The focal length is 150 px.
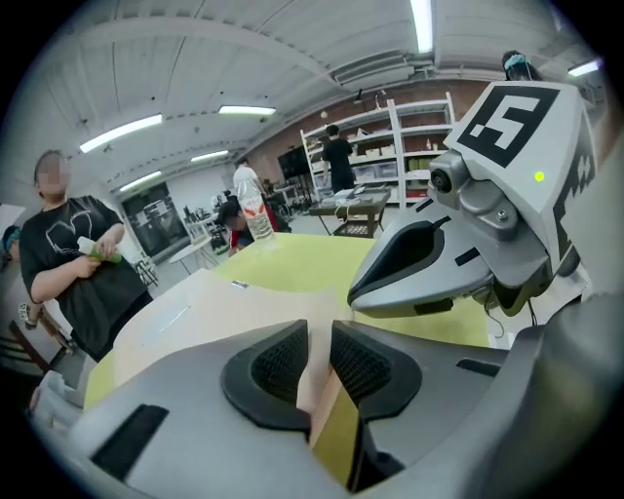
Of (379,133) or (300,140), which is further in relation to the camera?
(300,140)

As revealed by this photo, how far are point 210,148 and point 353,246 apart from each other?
5.719 meters

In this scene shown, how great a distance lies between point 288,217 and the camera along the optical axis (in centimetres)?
369.1

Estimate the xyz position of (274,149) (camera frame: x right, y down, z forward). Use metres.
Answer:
(-1.345, -3.167, 4.095)

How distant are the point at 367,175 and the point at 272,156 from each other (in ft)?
10.623

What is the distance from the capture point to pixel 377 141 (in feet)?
8.358

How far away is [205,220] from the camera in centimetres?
274.1

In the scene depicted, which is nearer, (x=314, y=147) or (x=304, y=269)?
(x=304, y=269)

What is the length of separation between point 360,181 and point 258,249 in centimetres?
315.3

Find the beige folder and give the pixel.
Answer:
(195, 312)

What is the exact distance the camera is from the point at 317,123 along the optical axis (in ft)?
10.267

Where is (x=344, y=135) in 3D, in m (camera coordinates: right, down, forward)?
(0.649, -2.616, 2.899)

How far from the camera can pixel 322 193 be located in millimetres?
3649

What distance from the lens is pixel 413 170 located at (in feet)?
7.684

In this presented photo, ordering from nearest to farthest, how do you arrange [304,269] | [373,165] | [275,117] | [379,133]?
[304,269]
[379,133]
[373,165]
[275,117]

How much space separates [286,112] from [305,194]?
2461 millimetres

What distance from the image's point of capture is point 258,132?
3.937 m

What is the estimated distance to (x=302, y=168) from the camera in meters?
3.830
